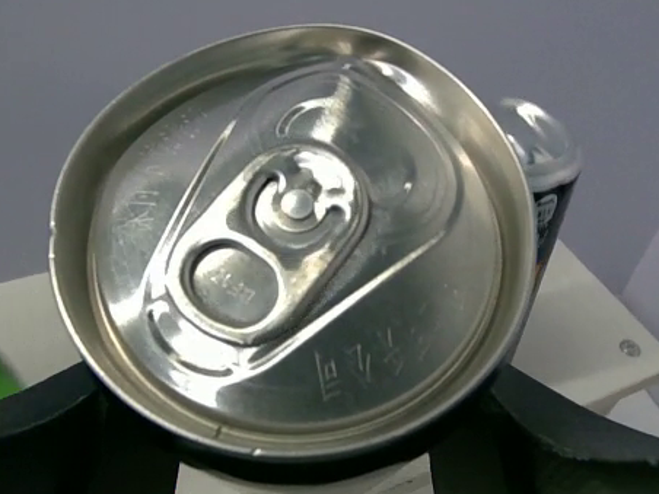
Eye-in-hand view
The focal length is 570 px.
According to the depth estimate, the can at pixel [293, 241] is 10.1 centimeters from the camera.
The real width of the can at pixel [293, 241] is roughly 8.8 centimeters.
